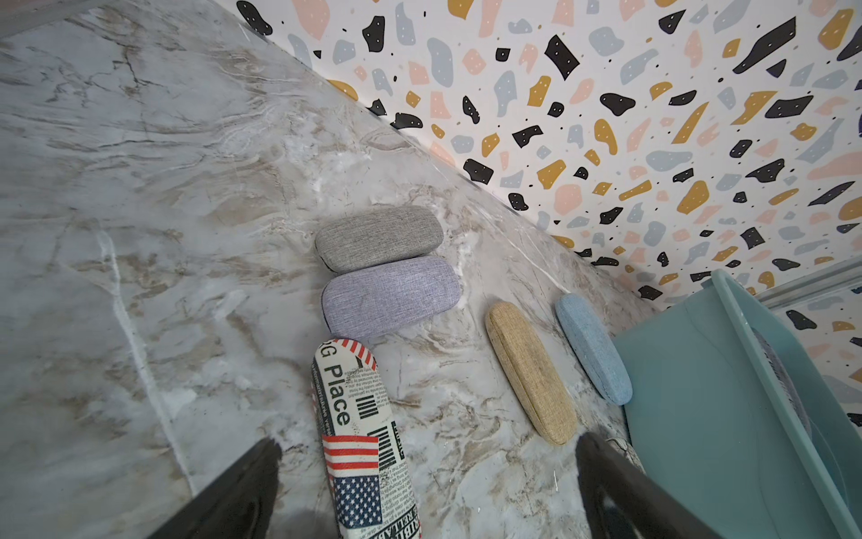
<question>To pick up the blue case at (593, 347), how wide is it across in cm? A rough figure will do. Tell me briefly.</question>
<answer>About 5 centimeters, judging by the image.</answer>
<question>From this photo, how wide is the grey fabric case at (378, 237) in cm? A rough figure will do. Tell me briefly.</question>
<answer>About 6 centimeters, judging by the image.</answer>
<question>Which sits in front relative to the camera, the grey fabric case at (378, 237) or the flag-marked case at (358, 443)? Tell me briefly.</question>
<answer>Going with the flag-marked case.</answer>
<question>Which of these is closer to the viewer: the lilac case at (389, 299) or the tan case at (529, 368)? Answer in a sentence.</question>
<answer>The lilac case is the nearer one.</answer>
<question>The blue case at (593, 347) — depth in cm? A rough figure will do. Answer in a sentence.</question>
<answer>It's 43 centimeters away.</answer>
